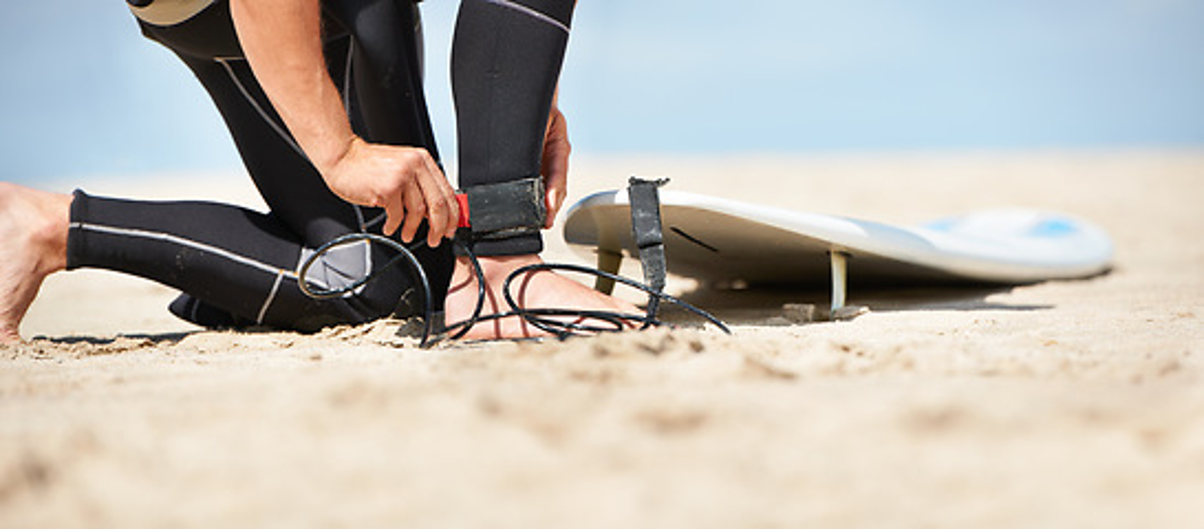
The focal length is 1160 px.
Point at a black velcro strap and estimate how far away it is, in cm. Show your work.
Pixel: (649, 230)
Opposite edges: (642, 179), (658, 292)
Size in the image = sqrt((658 - 642)^2 + (292 - 179)^2) = 114 px
True size ≈ 12.3 cm
Depth = focal length * true size / size in the image = 1160 * 12.3 / 114 = 125.2 cm
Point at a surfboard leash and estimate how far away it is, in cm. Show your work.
Pixel: (532, 316)
Opposite edges: (303, 289), (713, 316)
Size in the image = sqrt((713 - 303)^2 + (316 - 289)^2) = 411 px
True size ≈ 44.1 cm
Depth = focal length * true size / size in the image = 1160 * 44.1 / 411 = 124.5 cm
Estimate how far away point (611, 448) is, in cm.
74.0
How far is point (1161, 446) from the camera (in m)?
0.725
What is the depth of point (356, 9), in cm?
121.7
